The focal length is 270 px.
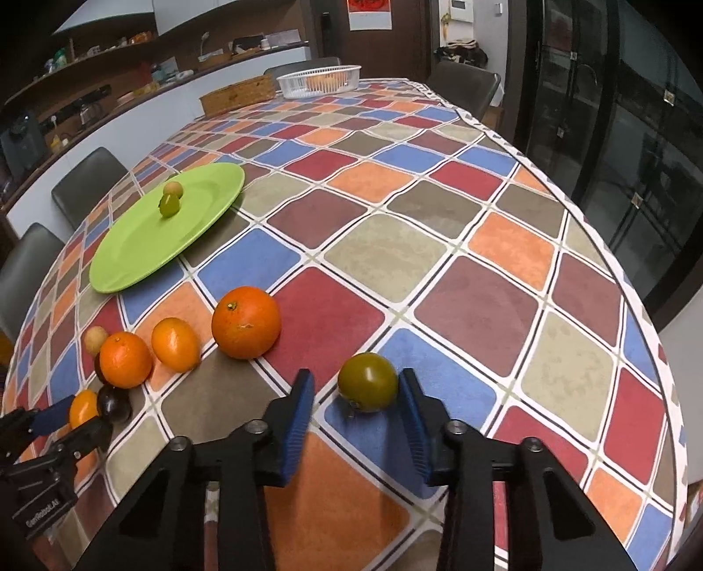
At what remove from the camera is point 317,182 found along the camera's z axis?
0.846 ft

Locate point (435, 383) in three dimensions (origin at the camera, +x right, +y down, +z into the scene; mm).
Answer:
(41, 41, 131)

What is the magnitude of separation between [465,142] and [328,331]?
0.35 meters

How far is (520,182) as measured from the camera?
0.807 ft

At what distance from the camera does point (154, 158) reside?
1.636 ft

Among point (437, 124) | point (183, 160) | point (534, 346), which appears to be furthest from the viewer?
point (183, 160)

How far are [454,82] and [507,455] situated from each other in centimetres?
74.9

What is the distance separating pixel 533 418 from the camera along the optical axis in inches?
4.40

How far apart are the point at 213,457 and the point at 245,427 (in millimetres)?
15

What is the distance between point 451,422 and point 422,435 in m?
0.01

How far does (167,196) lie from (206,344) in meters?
0.21

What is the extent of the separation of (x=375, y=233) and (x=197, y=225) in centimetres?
16.7

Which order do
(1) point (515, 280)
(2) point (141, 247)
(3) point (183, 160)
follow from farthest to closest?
(3) point (183, 160)
(2) point (141, 247)
(1) point (515, 280)

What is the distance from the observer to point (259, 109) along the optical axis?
0.58 meters

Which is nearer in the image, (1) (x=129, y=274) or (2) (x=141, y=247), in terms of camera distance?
(1) (x=129, y=274)

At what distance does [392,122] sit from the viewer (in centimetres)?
37.5

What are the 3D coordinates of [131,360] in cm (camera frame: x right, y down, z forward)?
(-13.8, 3.5, 12.2)

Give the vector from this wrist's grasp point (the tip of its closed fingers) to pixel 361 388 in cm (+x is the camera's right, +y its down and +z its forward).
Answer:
(0.1, 0.0, -1.8)

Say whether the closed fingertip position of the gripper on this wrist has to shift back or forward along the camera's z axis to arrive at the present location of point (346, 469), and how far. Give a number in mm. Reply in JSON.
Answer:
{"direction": "back", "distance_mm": 20}

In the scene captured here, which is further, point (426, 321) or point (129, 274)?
point (129, 274)

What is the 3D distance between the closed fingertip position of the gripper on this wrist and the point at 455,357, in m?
0.05

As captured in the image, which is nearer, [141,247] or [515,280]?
[515,280]

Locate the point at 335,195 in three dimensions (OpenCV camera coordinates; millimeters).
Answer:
(-19, -100, 239)

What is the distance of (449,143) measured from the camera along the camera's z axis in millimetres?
312

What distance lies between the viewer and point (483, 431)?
0.11 m

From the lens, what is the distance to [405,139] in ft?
1.05

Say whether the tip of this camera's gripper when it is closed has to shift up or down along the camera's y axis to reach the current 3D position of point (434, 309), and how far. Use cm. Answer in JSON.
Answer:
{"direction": "up", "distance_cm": 3.2}
